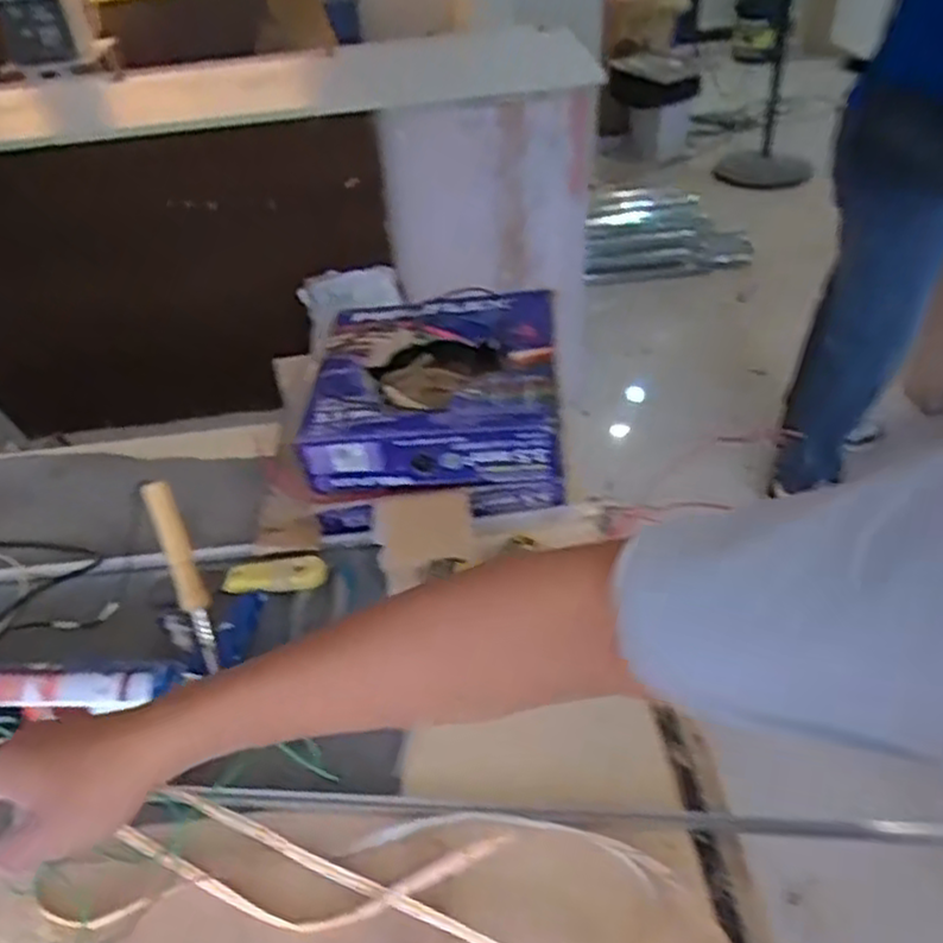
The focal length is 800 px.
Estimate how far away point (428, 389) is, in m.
0.829
